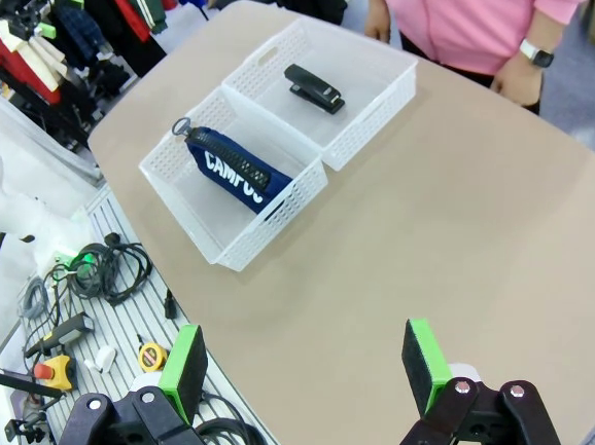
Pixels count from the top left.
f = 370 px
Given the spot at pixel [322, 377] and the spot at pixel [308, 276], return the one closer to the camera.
The spot at pixel [322, 377].
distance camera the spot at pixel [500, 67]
602 mm.
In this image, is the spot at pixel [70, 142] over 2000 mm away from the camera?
Yes.
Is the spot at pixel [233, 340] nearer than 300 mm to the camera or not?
No.
